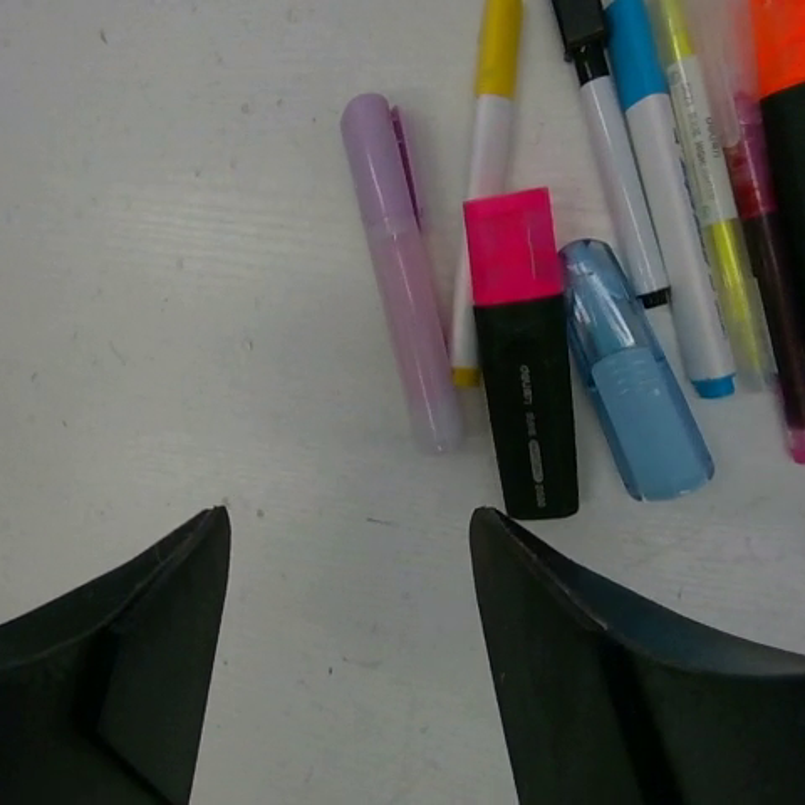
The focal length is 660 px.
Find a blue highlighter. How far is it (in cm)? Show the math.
Position in the image: (653, 435)
Endpoints: (570, 243), (678, 495)
Apparent size = √((678 - 570)² + (495 - 243)²) = 274 px
True size ≈ 8.5 cm
Distance = focal length · true size / apparent size = 660 · 8.5 / 274 = 20.5 cm
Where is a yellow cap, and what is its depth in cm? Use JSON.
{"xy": [500, 41], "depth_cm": 20.4}
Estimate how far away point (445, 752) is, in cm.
25.2
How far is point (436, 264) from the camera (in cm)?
22.6
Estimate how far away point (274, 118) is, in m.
0.233
